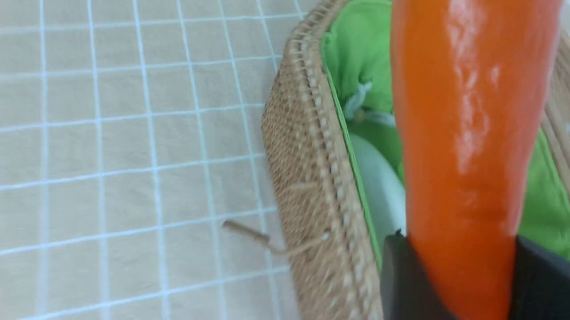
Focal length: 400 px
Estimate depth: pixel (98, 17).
About 15.3 in.
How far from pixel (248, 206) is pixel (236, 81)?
About 4.9 in.
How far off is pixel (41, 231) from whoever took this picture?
About 12.2 in.
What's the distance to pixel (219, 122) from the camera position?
About 14.6 in.
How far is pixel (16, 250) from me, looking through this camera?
About 11.8 in.
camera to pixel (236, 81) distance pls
About 15.3 in.
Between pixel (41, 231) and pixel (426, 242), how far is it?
About 12.1 in.
